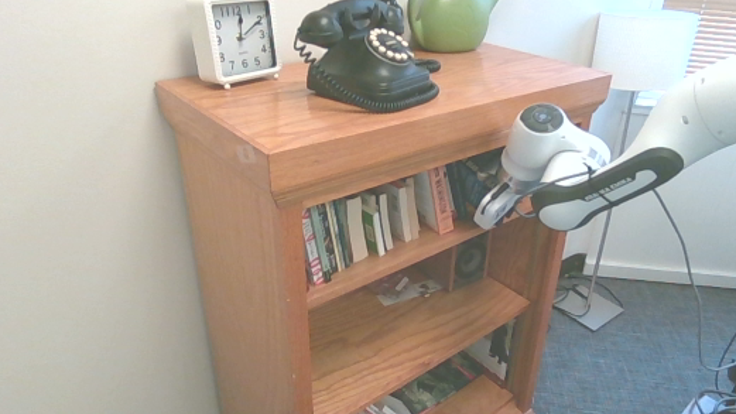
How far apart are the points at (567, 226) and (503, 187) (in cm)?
16.5
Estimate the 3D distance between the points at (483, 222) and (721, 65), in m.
0.484
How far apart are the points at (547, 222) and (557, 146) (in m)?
0.128
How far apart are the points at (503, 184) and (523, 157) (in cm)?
10.0
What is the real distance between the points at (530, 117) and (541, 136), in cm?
3.8
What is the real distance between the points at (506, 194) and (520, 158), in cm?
10.5
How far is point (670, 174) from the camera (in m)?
0.782
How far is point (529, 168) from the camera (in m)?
0.987
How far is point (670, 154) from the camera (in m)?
0.766
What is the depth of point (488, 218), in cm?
106.6
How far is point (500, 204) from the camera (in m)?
1.049
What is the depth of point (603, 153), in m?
0.945
